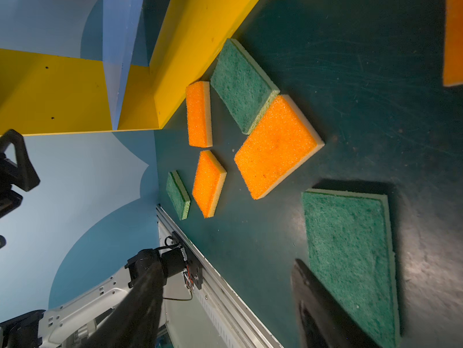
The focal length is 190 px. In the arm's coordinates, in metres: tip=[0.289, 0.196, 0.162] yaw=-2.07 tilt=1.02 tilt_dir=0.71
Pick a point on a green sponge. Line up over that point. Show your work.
Green sponge: at (247, 91)
Where the gripper would land: (349, 206)
Offset right in the image ≈ -0.131 m
Offset up in the image ≈ 0.105 m
Image right, in the arm's axes = (cos(yaw), sin(yaw)) = (cos(-2.07), sin(-2.07)) = (-0.479, -0.878)
Image up, in the arm's axes = (-sin(yaw), cos(yaw)) = (0.878, -0.479)
Move = offset right × image right + offset up × image up = -0.131 × (-0.479, -0.878) + 0.105 × (0.878, -0.479) = (0.155, 0.065) m
New position = tip + move = (0.289, 0.196) + (0.155, 0.065) = (0.444, 0.261) m
Distance to move = √(0.155² + 0.065²) = 0.168 m
Lined up before the move (within 0.02 m)? 0.168 ≥ 0.02, so no
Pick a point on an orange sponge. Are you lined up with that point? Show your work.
Orange sponge: at (284, 140)
Where the gripper would land: (349, 206)
Offset right in the image ≈ -0.071 m
Offset up in the image ≈ 0.048 m
Image right, in the arm's axes = (cos(yaw), sin(yaw)) = (cos(-2.07), sin(-2.07)) = (-0.479, -0.878)
Image up, in the arm's axes = (-sin(yaw), cos(yaw)) = (0.878, -0.479)
Move = offset right × image right + offset up × image up = -0.071 × (-0.479, -0.878) + 0.048 × (0.878, -0.479) = (0.076, 0.039) m
New position = tip + move = (0.289, 0.196) + (0.076, 0.039) = (0.365, 0.235) m
Distance to move = √(0.076² + 0.039²) = 0.085 m
Lined up (within 0.02 m)? 0.085 ≥ 0.02, so no
